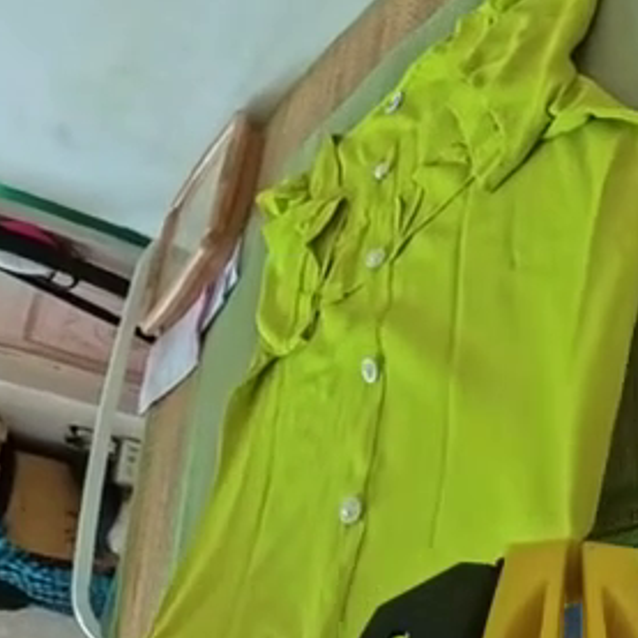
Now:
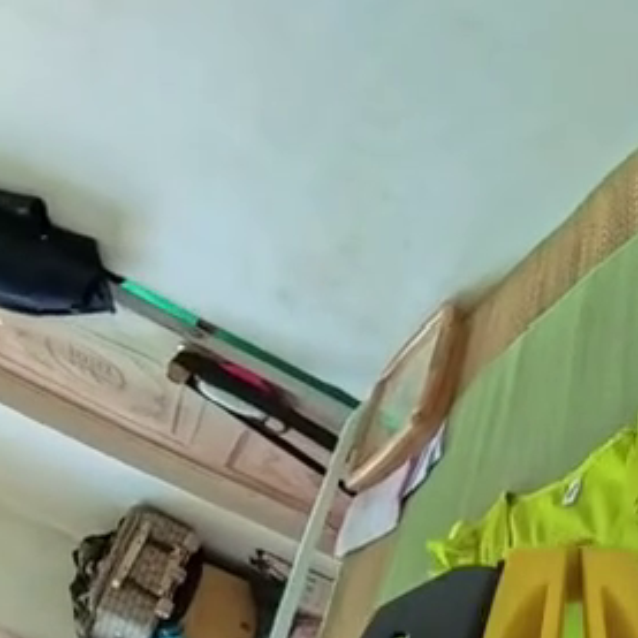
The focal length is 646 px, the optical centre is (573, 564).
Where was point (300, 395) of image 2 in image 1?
[88, 242]
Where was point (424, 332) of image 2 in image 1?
[215, 148]
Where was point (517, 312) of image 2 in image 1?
[313, 108]
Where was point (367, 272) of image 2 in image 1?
[149, 92]
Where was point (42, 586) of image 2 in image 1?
out of view
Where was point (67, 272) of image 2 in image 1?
out of view
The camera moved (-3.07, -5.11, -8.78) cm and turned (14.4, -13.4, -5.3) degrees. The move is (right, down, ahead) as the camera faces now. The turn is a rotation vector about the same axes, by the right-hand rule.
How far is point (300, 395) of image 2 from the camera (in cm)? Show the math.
Same point in image 1: (88, 242)
Lens distortion: too large to triangulate
Estimated depth ≈ 186.6 cm
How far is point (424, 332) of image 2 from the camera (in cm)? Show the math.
Same point in image 1: (215, 148)
Lens distortion: too large to triangulate
Estimated depth ≈ 157.2 cm
